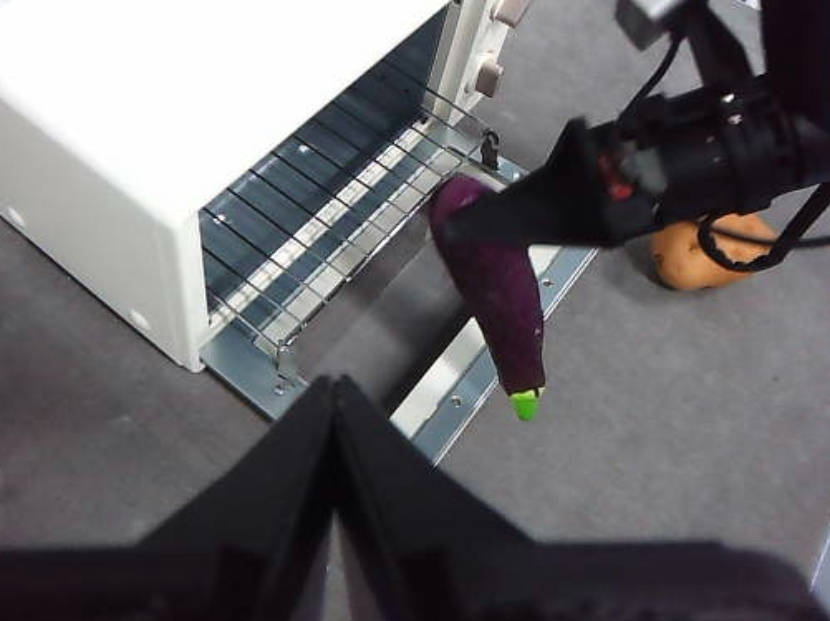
Any eggplant in view? Reply YES or NO.

YES

Based on this wrist cam shot, is the oven located at x=236, y=67 left of where the TCP is now? Reply YES or NO. (Use null if it's out of view.)

YES

